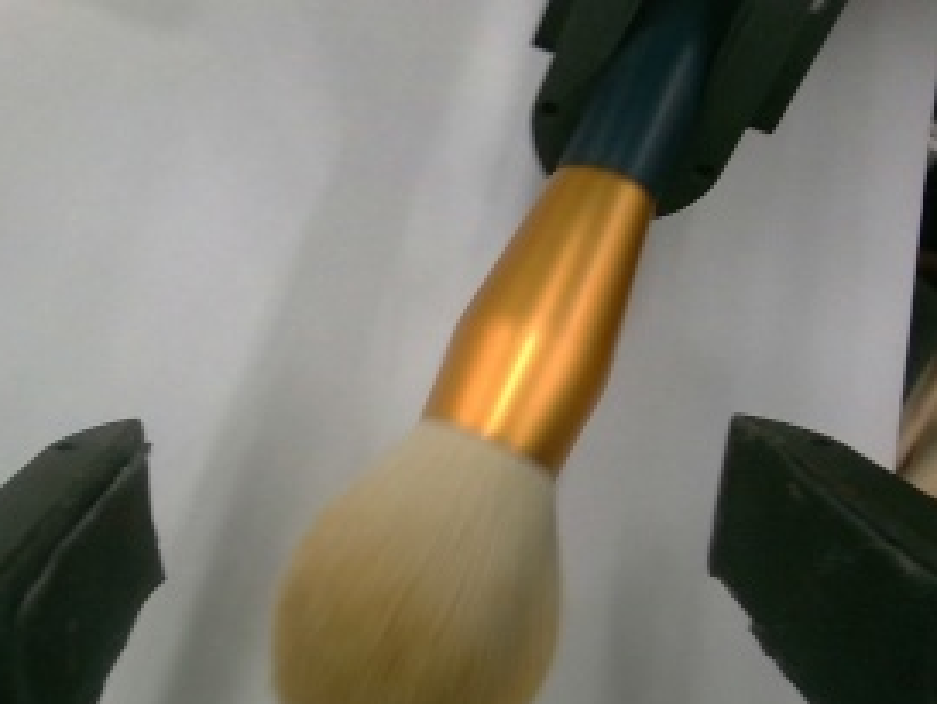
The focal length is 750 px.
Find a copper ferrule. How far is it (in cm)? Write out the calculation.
Location: (533, 338)
Opposite edges: (487, 280), (616, 336)
Size in the image = √((616 - 487)² + (336 - 280)²) = 141 px
Actual size ≈ 2.1 cm
Depth = focal length · actual size / size in the image = 750 · 2.1 / 141 = 11.2 cm
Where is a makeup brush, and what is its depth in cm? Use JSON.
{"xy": [423, 582], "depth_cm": 9.6}
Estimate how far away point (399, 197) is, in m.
0.181
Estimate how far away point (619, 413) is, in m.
0.173
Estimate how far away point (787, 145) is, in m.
0.208
